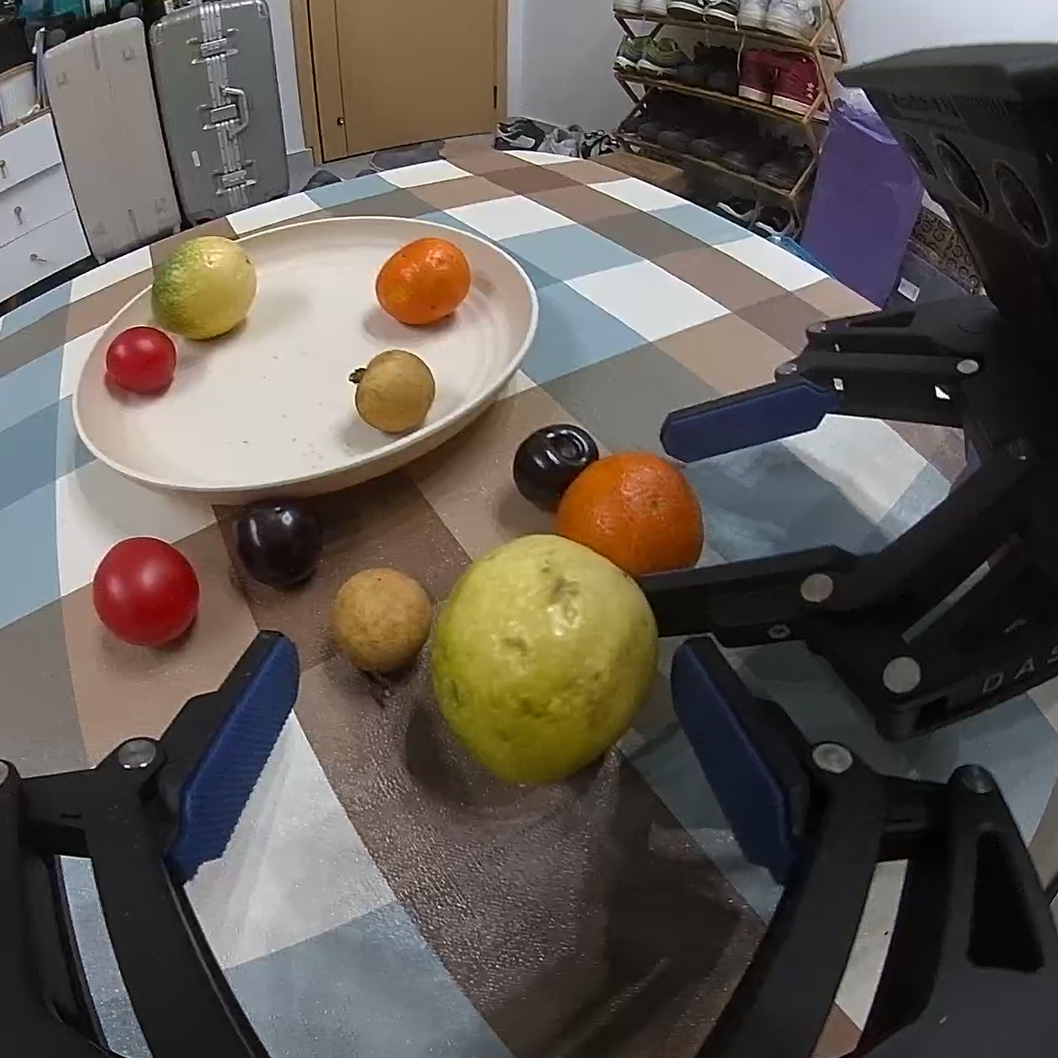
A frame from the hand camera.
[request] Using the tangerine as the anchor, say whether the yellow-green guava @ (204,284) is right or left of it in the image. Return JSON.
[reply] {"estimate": "left"}
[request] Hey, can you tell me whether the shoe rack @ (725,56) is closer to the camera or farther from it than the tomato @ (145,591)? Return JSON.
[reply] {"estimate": "farther"}
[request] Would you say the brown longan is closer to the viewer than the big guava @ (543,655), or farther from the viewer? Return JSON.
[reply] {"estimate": "farther"}
